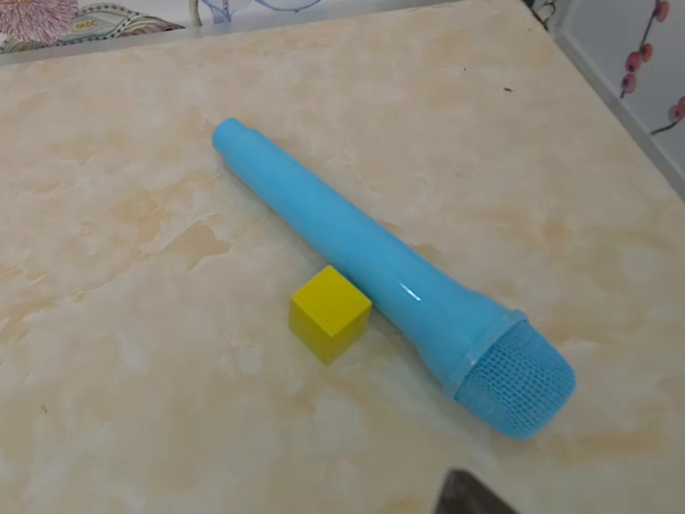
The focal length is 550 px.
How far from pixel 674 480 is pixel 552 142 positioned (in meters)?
0.204

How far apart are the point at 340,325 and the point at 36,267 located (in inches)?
7.63

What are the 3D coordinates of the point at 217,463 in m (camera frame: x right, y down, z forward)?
(-0.062, 0.094, 0.272)

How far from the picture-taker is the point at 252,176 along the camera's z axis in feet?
1.140

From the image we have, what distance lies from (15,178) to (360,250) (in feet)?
0.834

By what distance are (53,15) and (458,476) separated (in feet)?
1.663

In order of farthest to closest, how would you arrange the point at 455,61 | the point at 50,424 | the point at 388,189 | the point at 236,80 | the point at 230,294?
the point at 455,61 > the point at 236,80 > the point at 388,189 > the point at 230,294 > the point at 50,424

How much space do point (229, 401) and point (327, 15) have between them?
37.5 centimetres

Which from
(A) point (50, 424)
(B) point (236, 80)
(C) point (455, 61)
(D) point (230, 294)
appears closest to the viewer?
(A) point (50, 424)

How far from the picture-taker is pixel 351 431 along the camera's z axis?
11.50 inches

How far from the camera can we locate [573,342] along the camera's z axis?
0.338 m

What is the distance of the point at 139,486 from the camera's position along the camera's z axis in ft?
0.849

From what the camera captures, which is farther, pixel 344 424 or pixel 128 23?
pixel 128 23

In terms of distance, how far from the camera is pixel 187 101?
1.377 ft

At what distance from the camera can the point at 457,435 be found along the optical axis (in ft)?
0.984

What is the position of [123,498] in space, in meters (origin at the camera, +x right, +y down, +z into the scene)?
(-0.104, 0.109, 0.254)

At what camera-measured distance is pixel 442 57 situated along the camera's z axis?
0.475 metres

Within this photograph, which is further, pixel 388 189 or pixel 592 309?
pixel 388 189

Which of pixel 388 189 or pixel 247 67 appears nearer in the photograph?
pixel 388 189

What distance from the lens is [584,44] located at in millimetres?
543

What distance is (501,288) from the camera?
0.351 metres

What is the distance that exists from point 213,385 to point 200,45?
303 millimetres

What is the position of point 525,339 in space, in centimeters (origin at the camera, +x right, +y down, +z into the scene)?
(7.4, 3.2, 28.1)
